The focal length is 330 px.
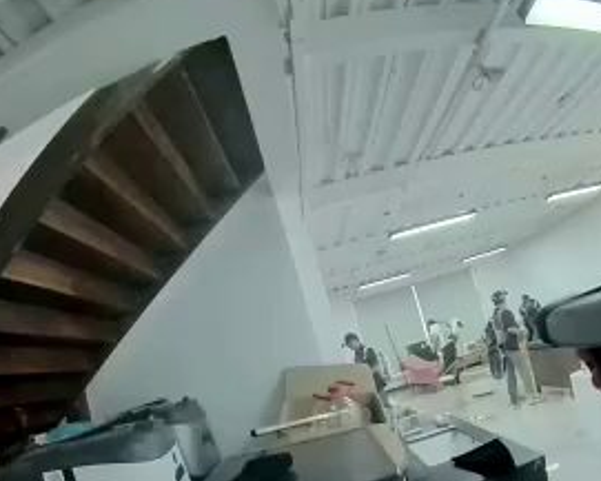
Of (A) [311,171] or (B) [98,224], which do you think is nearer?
(B) [98,224]

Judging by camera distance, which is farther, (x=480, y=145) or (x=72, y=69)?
(x=480, y=145)

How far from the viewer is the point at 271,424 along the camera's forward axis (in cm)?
192.4

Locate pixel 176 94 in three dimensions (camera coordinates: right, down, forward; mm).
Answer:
(-522, -662, 1413)

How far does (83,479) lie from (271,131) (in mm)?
1801

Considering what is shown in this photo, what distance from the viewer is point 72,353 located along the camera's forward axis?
1781 mm

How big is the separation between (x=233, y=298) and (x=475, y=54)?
200.2 cm

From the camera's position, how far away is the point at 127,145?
1368 mm

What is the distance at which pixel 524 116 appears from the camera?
2.743 metres

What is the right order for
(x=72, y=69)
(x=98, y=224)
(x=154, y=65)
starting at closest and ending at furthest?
(x=72, y=69) → (x=154, y=65) → (x=98, y=224)

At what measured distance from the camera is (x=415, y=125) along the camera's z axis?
8.552 feet

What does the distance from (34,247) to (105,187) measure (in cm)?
42.4

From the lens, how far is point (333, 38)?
147.1cm

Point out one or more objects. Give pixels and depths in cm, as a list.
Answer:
- staircase (105,229): 156.3 cm

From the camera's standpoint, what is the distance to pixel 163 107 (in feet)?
4.753

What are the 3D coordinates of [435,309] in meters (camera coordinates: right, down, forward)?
(1.976, 0.931, 4.673)

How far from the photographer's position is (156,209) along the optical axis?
1822mm

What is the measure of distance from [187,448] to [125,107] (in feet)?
5.183
